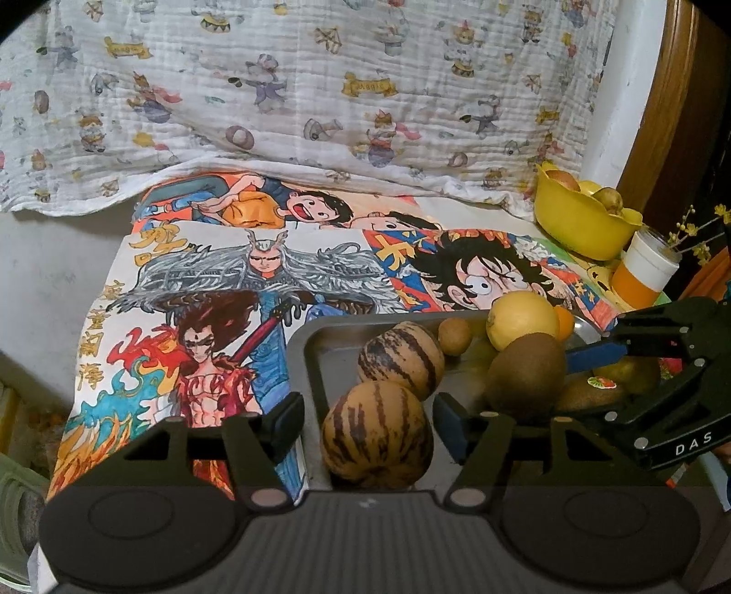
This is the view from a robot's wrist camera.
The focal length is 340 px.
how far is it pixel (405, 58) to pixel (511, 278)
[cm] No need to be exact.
approximately 30 cm

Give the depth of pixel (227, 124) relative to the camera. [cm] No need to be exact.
approximately 33 cm

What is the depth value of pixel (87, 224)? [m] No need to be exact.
approximately 0.36 m

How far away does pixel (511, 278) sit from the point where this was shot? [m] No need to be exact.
approximately 0.35 m

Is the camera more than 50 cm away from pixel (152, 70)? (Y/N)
N

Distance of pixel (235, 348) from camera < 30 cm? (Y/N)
Y

